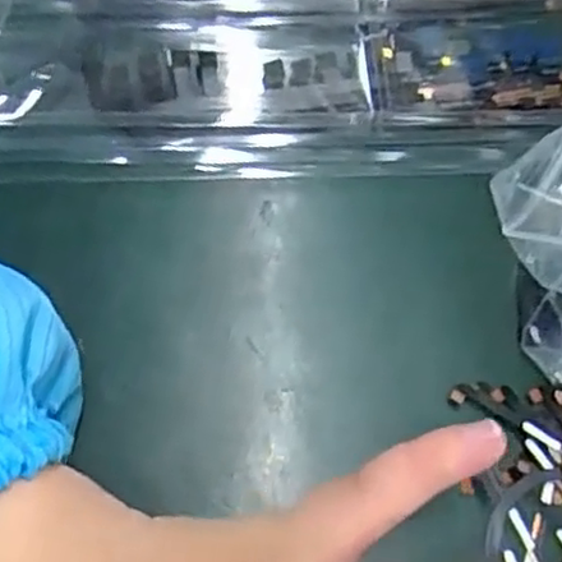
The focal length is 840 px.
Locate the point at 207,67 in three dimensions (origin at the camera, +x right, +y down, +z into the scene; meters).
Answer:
(-0.024, -0.068, 0.262)

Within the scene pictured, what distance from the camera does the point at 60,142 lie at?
0.240 meters

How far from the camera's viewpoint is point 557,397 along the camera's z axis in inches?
9.24

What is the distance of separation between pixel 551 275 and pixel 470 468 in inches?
2.04

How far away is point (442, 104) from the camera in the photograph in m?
0.259

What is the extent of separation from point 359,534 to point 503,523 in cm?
5.6

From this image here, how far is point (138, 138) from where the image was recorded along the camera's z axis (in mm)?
241

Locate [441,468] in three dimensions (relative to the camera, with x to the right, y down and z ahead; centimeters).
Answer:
(3.3, 3.9, 18.4)

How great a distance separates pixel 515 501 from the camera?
0.736 feet

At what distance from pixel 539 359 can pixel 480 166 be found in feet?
0.192

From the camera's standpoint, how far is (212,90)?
10.36 inches

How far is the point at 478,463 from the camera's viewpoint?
186 millimetres

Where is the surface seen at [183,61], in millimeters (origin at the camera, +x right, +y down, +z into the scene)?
(-31, -70, 261)

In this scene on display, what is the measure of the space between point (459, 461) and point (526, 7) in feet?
0.522

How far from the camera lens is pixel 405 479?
185 mm

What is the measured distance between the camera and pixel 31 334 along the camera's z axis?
19.3 cm

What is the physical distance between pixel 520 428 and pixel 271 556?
0.269ft
